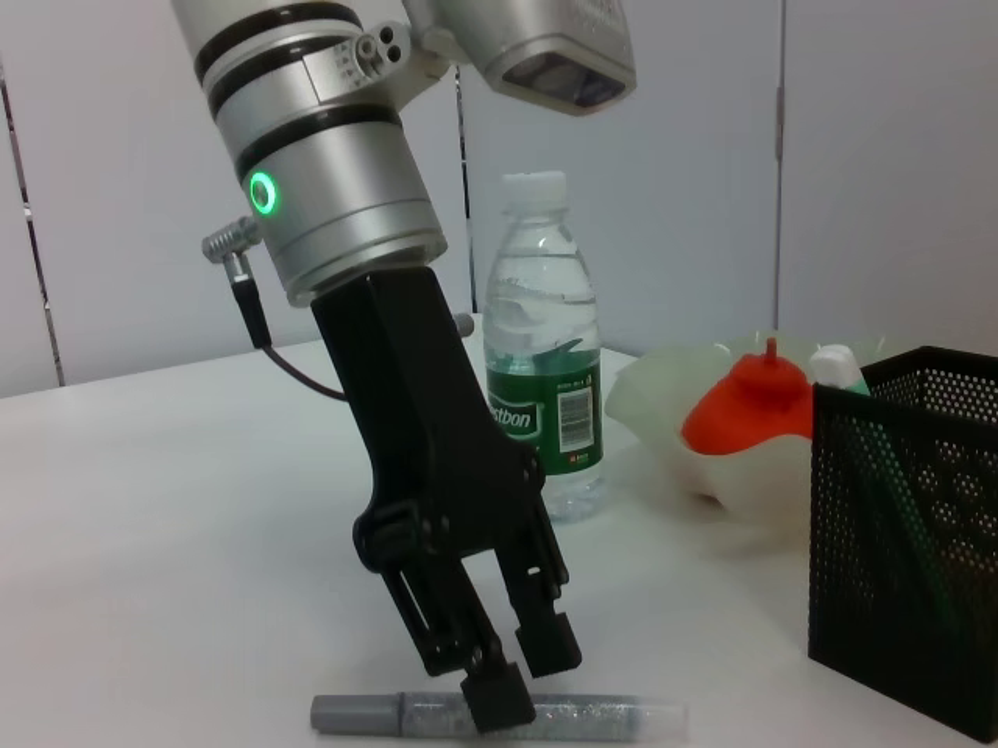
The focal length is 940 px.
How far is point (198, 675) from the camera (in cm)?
37.5
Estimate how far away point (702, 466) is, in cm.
44.9
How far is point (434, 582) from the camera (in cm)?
27.4
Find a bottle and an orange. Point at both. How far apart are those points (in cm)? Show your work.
Bottle: at (537, 357), depth ≈ 46.0 cm
Orange: at (747, 409), depth ≈ 48.9 cm
Gap across the image ≈ 11.3 cm
Depth gap = 48.9 - 46.0 = 2.9 cm
Total distance = √(gap across the image² + depth gap²) = √(11.3² + 2.9²) = 11.7 cm
